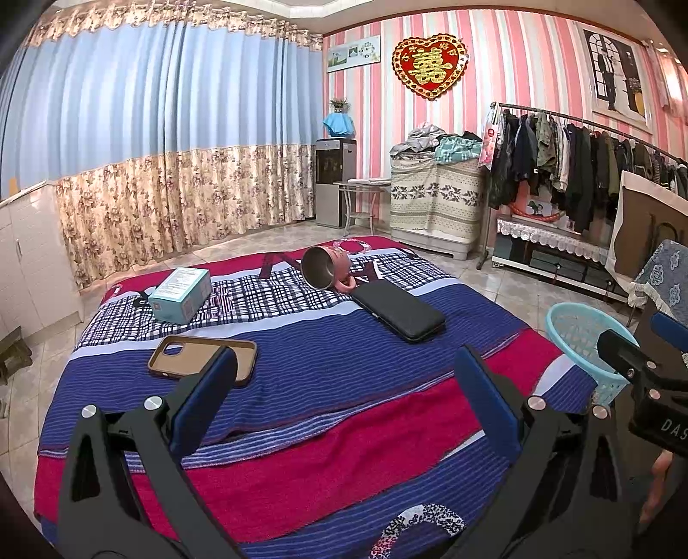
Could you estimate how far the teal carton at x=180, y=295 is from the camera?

35.9cm

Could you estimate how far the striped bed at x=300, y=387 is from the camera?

27.0cm

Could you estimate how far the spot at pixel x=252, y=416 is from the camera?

22.9cm

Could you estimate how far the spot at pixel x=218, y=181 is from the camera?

228.9cm

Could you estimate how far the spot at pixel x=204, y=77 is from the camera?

172.3cm

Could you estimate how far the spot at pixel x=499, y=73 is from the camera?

160.9cm

